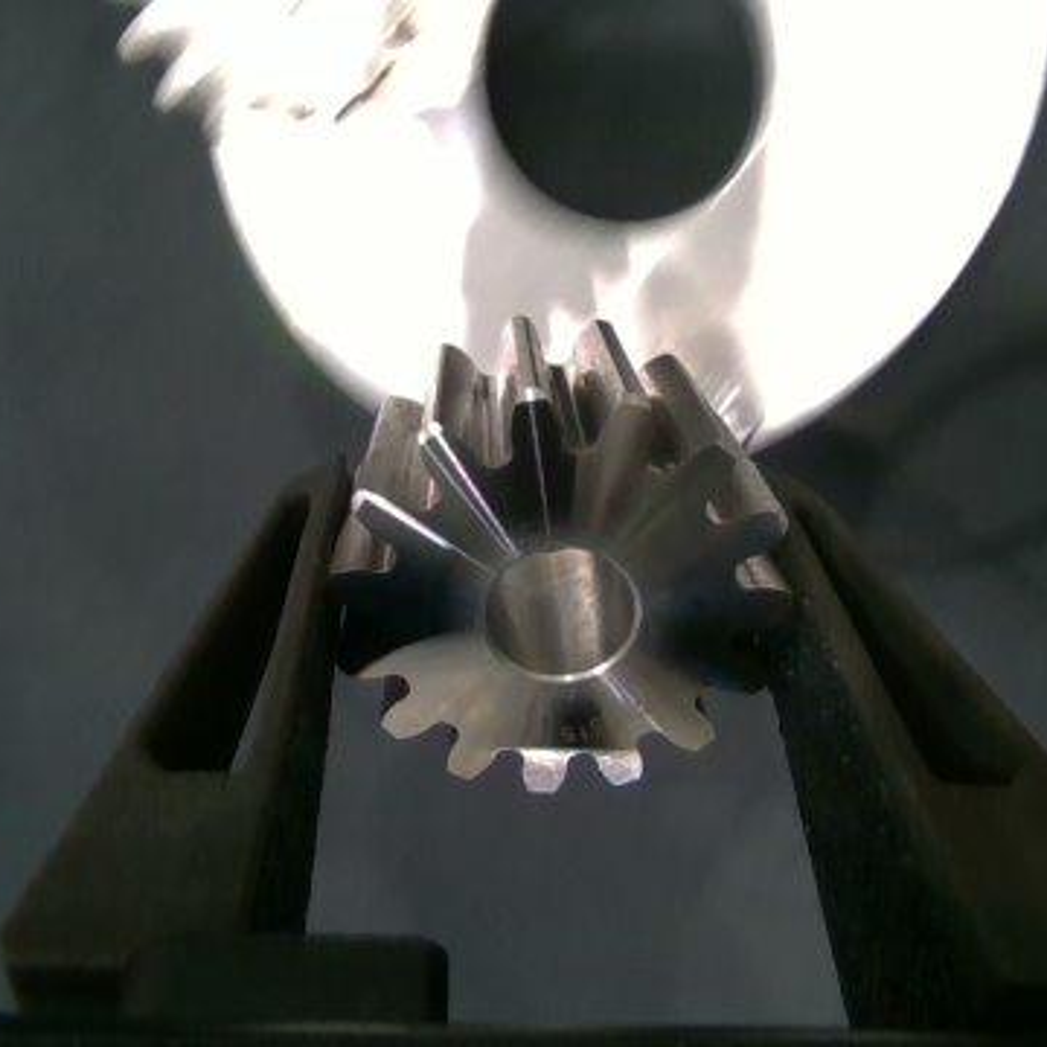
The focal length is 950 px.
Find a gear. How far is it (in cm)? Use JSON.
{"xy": [565, 527], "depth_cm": 10.0}
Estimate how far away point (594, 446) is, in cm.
9.9
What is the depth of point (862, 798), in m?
0.084
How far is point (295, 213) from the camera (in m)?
0.169
